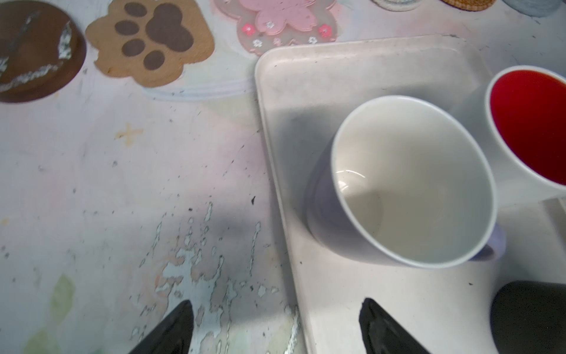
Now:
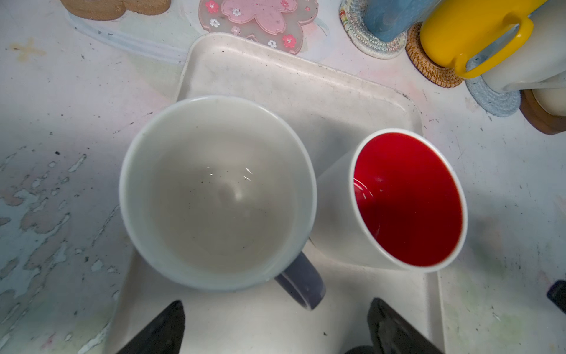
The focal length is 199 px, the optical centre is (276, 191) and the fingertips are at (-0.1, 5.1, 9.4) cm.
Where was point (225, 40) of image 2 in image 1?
[276, 55]
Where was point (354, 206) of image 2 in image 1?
[510, 154]
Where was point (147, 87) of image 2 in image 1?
[230, 125]
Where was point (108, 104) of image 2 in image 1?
[208, 153]
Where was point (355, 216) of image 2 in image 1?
[514, 163]
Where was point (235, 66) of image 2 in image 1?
[291, 74]
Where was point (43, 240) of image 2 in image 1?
[213, 285]
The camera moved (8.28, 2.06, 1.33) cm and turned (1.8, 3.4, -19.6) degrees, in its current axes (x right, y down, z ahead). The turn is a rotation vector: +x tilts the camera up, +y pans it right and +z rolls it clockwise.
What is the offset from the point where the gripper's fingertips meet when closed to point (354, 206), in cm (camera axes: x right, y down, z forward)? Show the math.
Match in image 1: (510, 154)
Lens distortion: small
Corrected for the turn = (510, 154) rotated by (-1.8, -3.4, 19.6) degrees = (482, 236)
Disparity in x = 482 - 354 = 128 px
Pixels from centre = 482 - 276 = 206 px
Depth = (focal length * move right - pixels from centre * move ahead) / disparity = (199 * 8.28 - 206 * 1.33) / 128 = (1647.72 - 273.98) / 128 = 1373.74 / 128 = 10.7 cm
Right of the camera = (x - centre x) * depth / focal length = (354 - 276) * 10.7 / 199 = 4.2 cm
Down from the camera = (y - centre y) * depth / focal length = (206 - 191) * 10.7 / 199 = 0.8 cm
Offset = (right, down, depth) - fingertips = (4.2, 0.8, 10.7) - (-0.1, 5.1, 9.4) = (4.3, -4.3, 1.3) cm
Between the fingers? no
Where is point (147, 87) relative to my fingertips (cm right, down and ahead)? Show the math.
Match in image 1: (230, 125)
Lens distortion: small
Corrected for the turn = (230, 125) rotated by (-1.8, -3.4, 19.6) degrees = (242, 117)
Disparity in x = 242 - 147 = 95 px
Pixels from centre = 242 - 276 = -34 px
Depth = (focal length * move right - pixels from centre * move ahead) / disparity = (199 * 8.28 - (-34) * 1.33) / 95 = (1647.72 - (-45.22)) / 95 = 1692.94 / 95 = 17.8 cm
Right of the camera ≈ -11.4 cm
Down from the camera ≈ -8.8 cm
Offset = (right, down, depth) - fingertips = (-11.4, -8.8, 17.8) - (-0.1, 5.1, 9.4) = (-11.3, -13.9, 8.4) cm
Between the fingers? no
